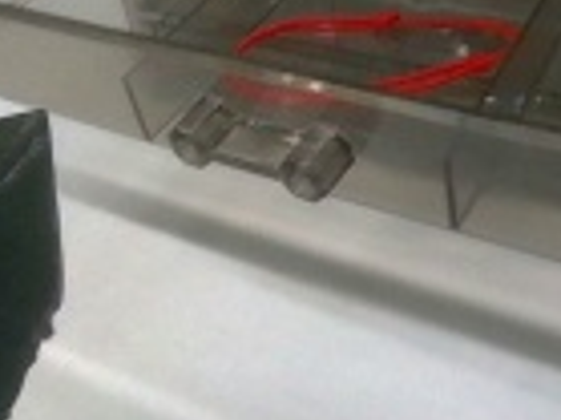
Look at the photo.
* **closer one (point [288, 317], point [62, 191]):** point [288, 317]
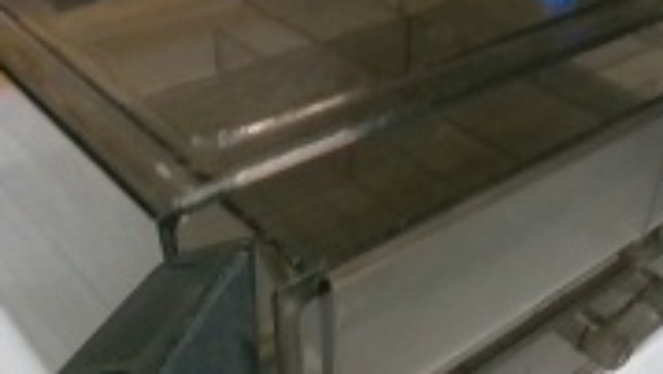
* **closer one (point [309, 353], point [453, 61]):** point [309, 353]
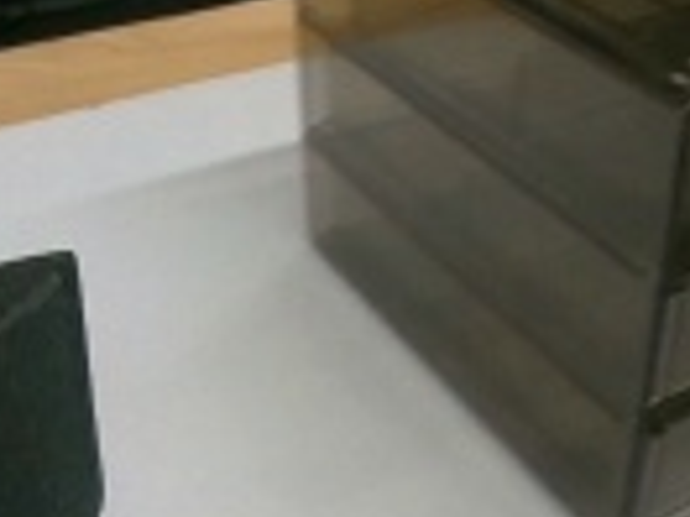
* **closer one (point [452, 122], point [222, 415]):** point [452, 122]
